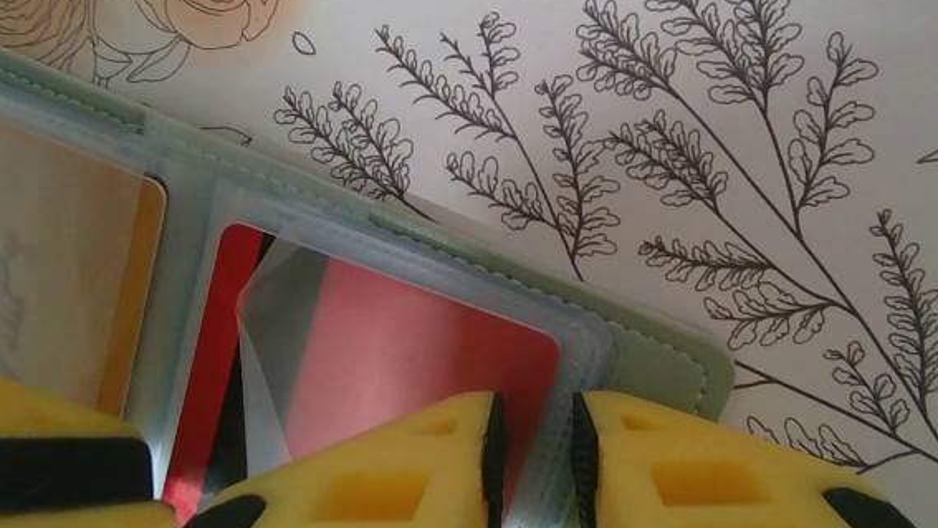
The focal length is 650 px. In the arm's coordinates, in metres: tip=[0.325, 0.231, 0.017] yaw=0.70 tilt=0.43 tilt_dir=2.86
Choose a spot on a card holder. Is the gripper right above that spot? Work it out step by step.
Card holder: pixel (220, 186)
Where the gripper would land: (540, 419)
Offset right in the image ~ -0.051 m
Offset up in the image ~ 0.034 m
Image right, in the arm's axes = (cos(yaw), sin(yaw)) = (cos(0.70), sin(0.70)) = (0.765, 0.644)
Image up, in the arm's axes = (-sin(yaw), cos(yaw)) = (-0.644, 0.765)
Move = offset right * image right + offset up * image up = -0.051 * (0.765, 0.644) + 0.034 * (-0.644, 0.765) = (-0.061, -0.007) m
Target = tip + move = (0.325, 0.231) + (-0.061, -0.007) = (0.264, 0.224) m
Length of the move = sqrt((-0.061)**2 + (-0.007)**2) = 0.061 m
Lined up (within 0.02 m)? 0.061 >= 0.02, so no
